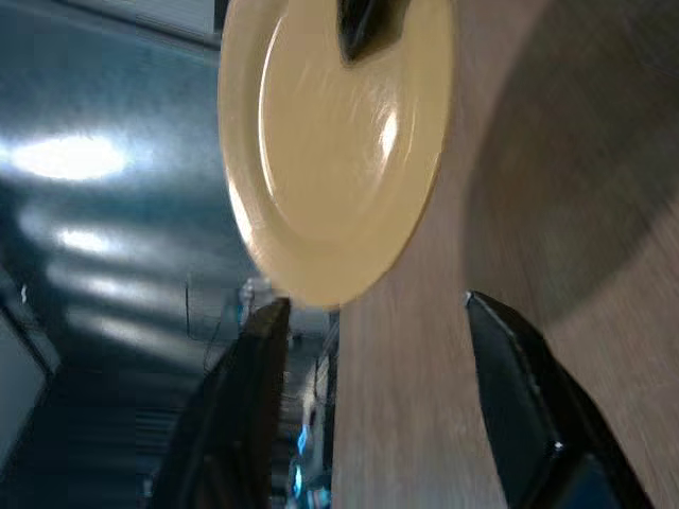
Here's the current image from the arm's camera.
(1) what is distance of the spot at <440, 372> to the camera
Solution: Approx. 30.7 centimeters.
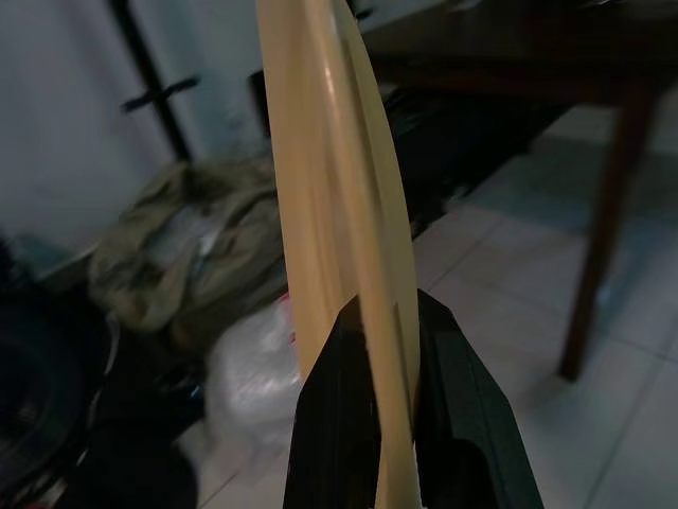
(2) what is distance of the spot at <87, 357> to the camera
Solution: Approx. 77.0 centimeters.
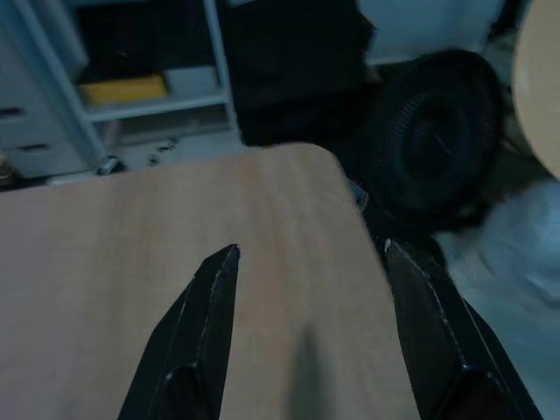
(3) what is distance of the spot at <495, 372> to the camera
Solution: Approx. 6.5 centimeters.
